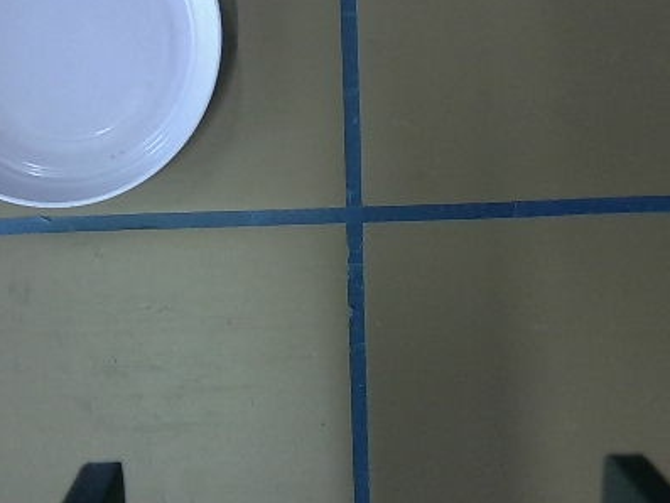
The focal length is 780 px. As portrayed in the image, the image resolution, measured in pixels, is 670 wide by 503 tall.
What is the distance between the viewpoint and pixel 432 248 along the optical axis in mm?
483

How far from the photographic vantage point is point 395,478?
50.1 cm

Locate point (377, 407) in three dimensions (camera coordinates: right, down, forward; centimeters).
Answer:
(2.6, 9.6, 49.5)

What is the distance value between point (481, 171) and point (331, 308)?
0.408ft

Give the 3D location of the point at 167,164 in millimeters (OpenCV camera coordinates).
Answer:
(-103, -53, 473)

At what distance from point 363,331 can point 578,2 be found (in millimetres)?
238

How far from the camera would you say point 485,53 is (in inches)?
18.46

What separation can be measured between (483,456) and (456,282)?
0.110 metres

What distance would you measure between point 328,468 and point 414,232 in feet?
0.515

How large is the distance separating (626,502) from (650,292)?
1.241 feet

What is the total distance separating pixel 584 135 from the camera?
18.76 inches

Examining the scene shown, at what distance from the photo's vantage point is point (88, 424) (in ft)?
1.616

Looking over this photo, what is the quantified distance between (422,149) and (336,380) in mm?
152

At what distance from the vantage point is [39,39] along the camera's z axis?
0.458 meters

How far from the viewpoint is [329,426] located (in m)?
0.496

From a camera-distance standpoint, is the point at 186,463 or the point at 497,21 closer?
the point at 497,21

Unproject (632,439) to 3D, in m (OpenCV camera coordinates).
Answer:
(0.183, 0.116, 0.501)

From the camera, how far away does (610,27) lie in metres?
0.469

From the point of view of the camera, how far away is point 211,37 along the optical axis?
445 millimetres
